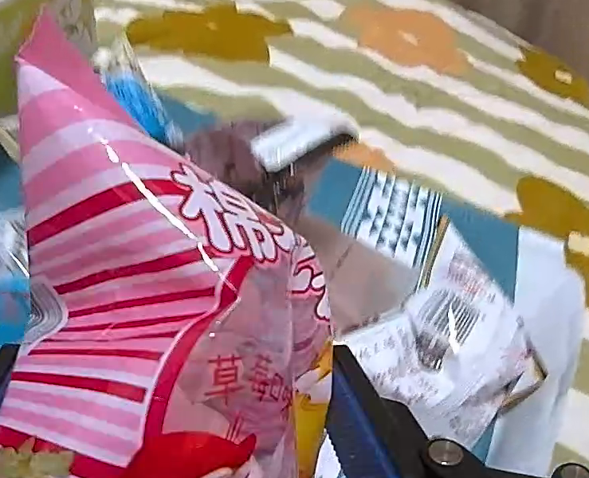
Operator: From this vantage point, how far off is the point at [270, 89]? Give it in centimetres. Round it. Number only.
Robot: 72
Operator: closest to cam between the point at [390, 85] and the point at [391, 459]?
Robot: point at [391, 459]
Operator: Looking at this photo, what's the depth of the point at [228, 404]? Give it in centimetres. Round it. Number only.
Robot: 8
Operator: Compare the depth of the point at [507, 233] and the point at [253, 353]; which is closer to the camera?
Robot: point at [253, 353]
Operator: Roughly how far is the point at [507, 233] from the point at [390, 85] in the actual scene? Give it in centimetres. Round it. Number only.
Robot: 50
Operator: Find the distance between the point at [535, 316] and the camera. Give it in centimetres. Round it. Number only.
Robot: 32
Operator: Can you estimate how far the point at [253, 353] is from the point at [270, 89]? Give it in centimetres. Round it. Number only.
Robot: 68
